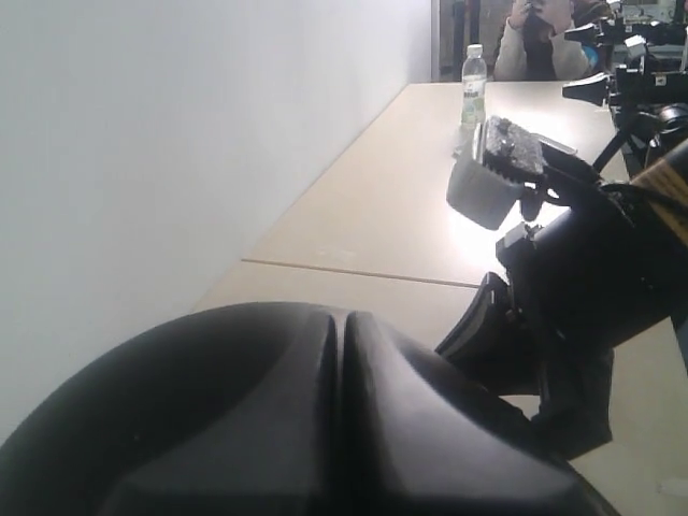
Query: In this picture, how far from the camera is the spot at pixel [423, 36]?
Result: approx. 171.4 cm
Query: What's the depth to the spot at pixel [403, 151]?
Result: approx. 115.3 cm
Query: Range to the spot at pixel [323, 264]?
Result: approx. 80.3 cm
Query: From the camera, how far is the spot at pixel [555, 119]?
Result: approx. 122.5 cm
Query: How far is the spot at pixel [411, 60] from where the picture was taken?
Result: approx. 160.3 cm
